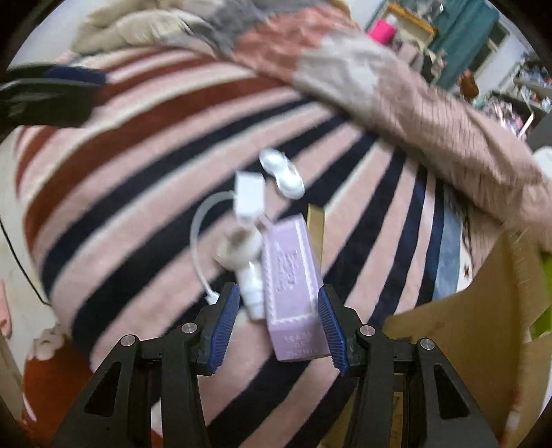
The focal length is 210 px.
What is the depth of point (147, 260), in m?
0.152
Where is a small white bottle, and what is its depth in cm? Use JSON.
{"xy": [254, 286], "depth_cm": 15.2}
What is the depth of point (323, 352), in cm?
12.3
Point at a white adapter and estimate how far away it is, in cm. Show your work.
Position in the image: (249, 195)
Endpoints: (234, 195), (264, 196)
Apparent size = √((264 − 234)² + (196 − 195)²) = 30 px
Physical size ≈ 2.9 cm
Depth = focal length × physical size ÷ apparent size = 210 × 2.9 ÷ 30 = 20.3 cm
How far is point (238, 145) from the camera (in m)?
0.234
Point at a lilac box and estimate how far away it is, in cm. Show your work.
Position in the image: (293, 276)
Endpoints: (264, 291), (321, 285)
Apparent size = √((321 − 264)² + (291 − 285)²) = 57 px
Physical size ≈ 3.9 cm
Depth = focal length × physical size ÷ apparent size = 210 × 3.9 ÷ 57 = 14.4 cm
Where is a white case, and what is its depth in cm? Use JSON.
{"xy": [283, 174], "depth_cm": 22.2}
